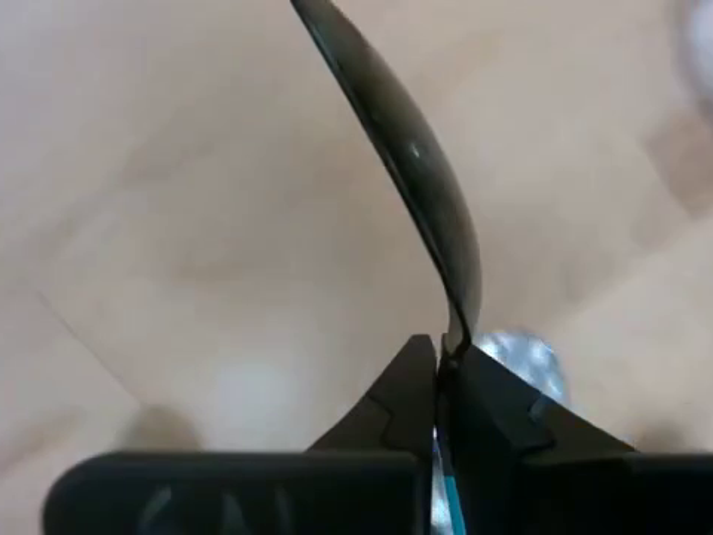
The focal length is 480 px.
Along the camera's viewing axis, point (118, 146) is 125 millimeters out.
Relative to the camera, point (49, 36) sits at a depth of 121 millimeters.
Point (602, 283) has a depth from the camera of 128 millimeters.
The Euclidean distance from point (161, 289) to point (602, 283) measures 120 millimeters.
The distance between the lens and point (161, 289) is 132 millimeters.
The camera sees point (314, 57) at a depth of 120 millimeters.
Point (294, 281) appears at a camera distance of 130 millimeters.
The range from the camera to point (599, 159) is 122 millimeters.
